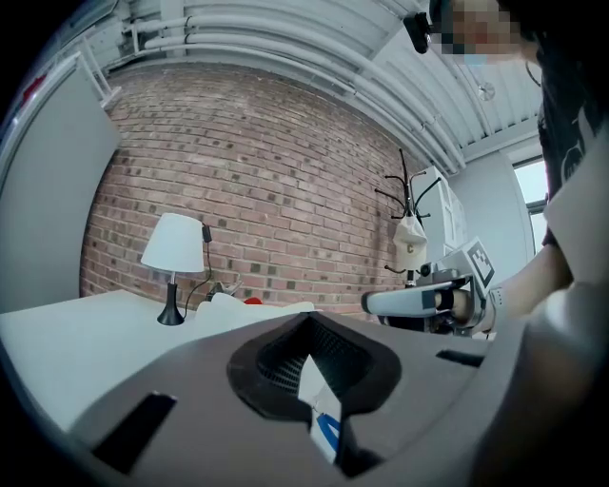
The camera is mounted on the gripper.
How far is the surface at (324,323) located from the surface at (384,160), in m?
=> 1.463 m
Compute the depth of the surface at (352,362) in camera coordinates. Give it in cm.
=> 6.1 cm
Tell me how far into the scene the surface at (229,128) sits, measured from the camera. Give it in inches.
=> 24.8 in
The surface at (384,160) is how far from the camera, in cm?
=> 109.7 cm
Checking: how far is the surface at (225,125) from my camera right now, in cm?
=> 62.3 cm
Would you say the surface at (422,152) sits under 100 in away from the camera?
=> yes
